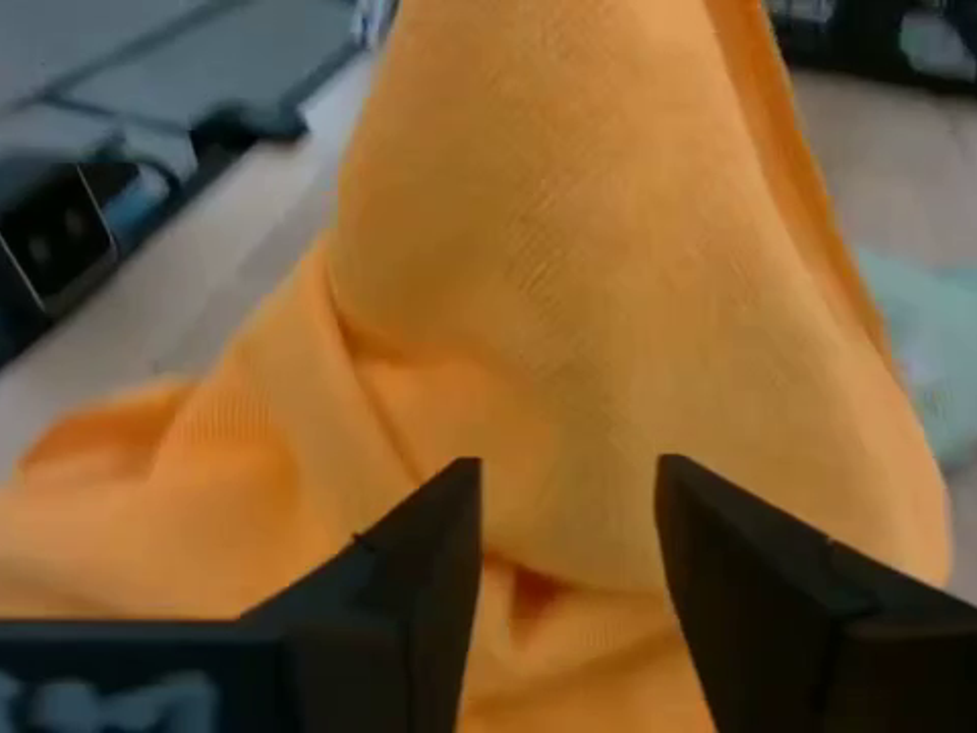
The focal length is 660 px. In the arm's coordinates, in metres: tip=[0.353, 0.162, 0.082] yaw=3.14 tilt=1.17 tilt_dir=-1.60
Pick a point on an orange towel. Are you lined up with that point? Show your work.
Orange towel: pixel (603, 286)
Spot straight below the gripper: (533, 634)
Error right in the image ≈ 0.009 m
Error up in the image ≈ 0.043 m
Image right, in the arm's axes = (cos(yaw), sin(yaw)) = (cos(3.14), sin(3.14)) = (-1.000, 0.002)
Image up, in the arm's axes = (-sin(yaw), cos(yaw)) = (-0.002, -1.000)
Move = error right × image right + error up × image up = 0.009 × (-1.000, 0.002) + 0.043 × (-0.002, -1.000) = (-0.009, -0.043) m
Goal = tip + move = (0.353, 0.162) + (-0.009, -0.043) = (0.344, 0.119) m
Length of the move = √((-0.009)² + (-0.043)²) = 0.044 m
Lined up (within 0.02 m)? 0.044 ≥ 0.02, so no
